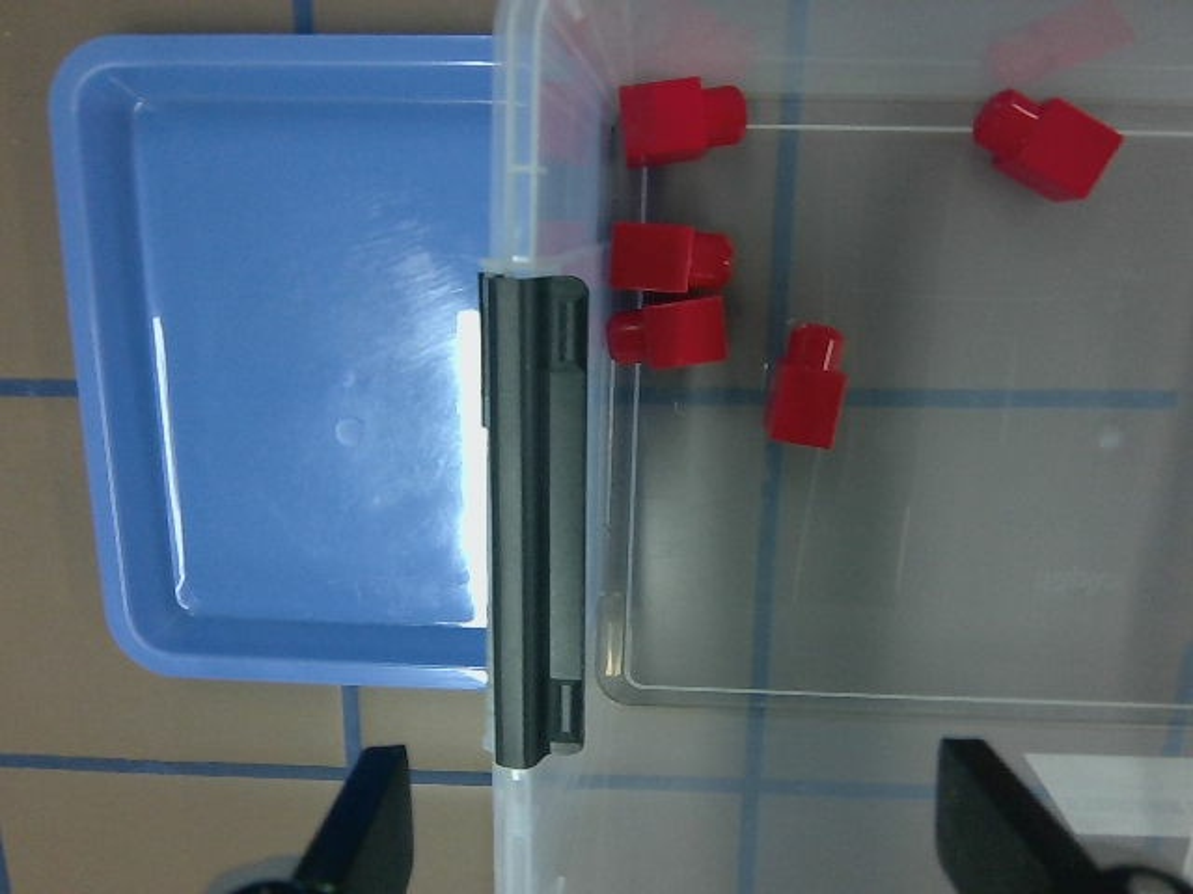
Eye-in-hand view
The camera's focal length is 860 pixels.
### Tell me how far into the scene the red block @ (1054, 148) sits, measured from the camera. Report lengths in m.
That's 0.383 m.

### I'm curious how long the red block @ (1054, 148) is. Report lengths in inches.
Somewhere around 2.3 in.

